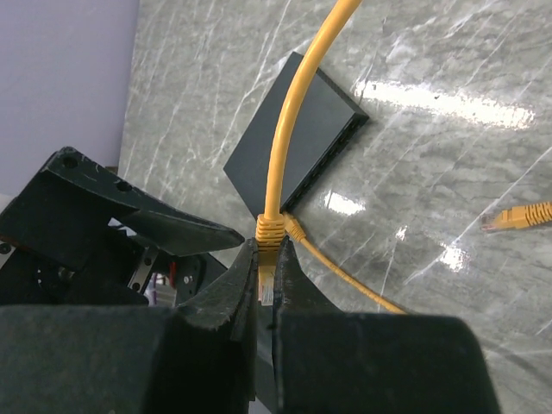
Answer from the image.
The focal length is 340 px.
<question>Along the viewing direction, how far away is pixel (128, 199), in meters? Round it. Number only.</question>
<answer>0.21</answer>
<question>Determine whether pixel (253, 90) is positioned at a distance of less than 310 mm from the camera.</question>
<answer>Nope</answer>
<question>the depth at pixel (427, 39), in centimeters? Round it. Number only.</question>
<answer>27</answer>
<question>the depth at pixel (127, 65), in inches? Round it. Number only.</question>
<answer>26</answer>
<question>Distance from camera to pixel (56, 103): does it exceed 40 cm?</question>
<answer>Yep</answer>
